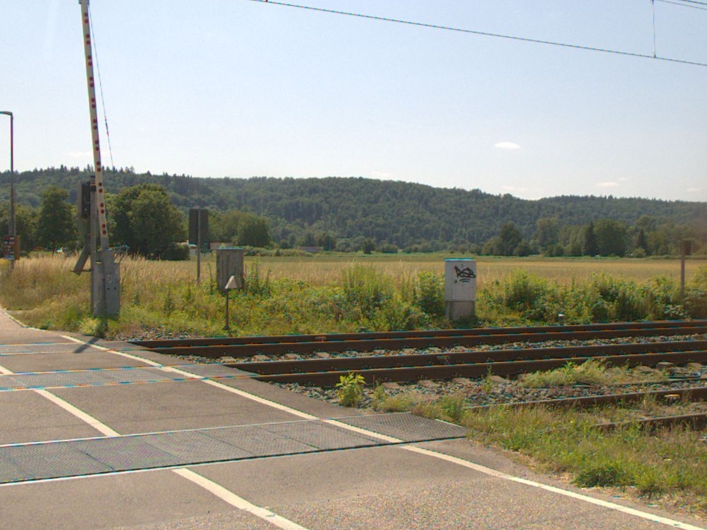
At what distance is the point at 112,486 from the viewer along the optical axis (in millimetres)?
7213

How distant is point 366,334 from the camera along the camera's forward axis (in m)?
20.5

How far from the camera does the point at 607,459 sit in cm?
766

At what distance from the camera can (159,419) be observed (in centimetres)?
1016

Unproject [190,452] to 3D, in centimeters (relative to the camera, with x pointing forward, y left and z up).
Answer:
(848, 135, -147)

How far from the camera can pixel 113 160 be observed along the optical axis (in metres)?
20.6

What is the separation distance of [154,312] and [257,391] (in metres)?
10.2

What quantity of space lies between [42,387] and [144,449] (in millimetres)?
3850

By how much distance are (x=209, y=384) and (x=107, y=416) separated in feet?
7.94

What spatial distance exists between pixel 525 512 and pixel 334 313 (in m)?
17.2

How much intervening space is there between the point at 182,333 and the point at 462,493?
1382cm

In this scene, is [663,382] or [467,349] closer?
[663,382]

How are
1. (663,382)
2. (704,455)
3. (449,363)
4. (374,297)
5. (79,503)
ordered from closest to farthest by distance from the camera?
(79,503), (704,455), (663,382), (449,363), (374,297)

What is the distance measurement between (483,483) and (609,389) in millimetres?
6233

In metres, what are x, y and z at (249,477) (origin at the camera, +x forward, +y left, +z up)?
(7.52, 0.76, -1.48)

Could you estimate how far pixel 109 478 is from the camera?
24.7 ft

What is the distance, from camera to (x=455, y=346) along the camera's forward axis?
19.6 meters

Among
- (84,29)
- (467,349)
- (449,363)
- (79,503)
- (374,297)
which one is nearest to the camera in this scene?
(79,503)

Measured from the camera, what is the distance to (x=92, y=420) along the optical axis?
9.95m

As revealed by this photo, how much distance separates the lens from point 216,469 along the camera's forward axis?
7.89m

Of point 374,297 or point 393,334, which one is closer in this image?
point 393,334

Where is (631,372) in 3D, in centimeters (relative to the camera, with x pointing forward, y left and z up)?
(1466, -392, -145)
